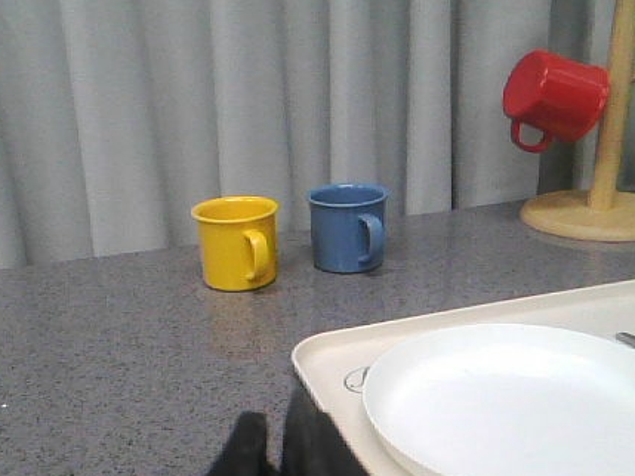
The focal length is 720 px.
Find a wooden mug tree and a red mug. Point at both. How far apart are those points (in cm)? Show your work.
Wooden mug tree: at (607, 213), depth ≈ 75.3 cm
Red mug: at (555, 93), depth ≈ 67.1 cm
Gap in the image plane ≈ 13.1 cm
Depth gap = 75.3 − 67.1 = 8.2 cm
Straight-line distance = √(gap in the image plane² + depth gap²) = √(13.1² + 8.2²) = 15.5 cm
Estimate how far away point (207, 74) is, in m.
0.728
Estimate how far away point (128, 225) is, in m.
0.750
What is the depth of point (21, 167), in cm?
71.4
